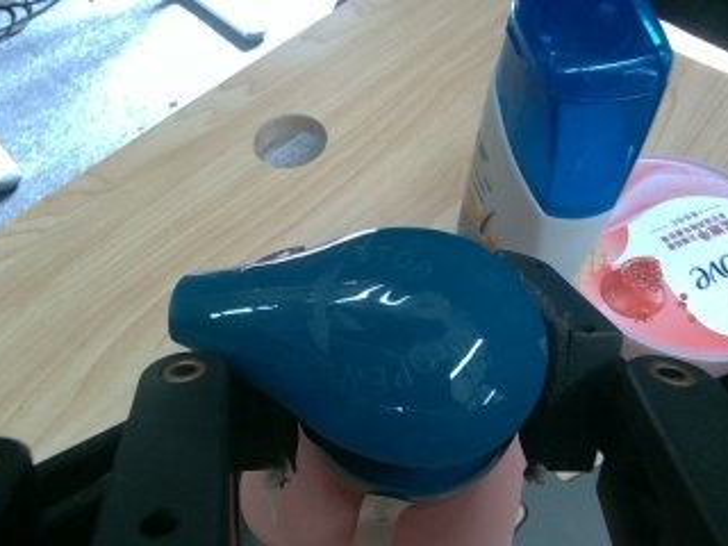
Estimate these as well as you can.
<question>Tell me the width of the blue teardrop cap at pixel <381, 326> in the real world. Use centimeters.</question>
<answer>~4.5 cm.</answer>
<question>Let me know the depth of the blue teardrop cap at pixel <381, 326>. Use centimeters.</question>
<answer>~7.3 cm.</answer>
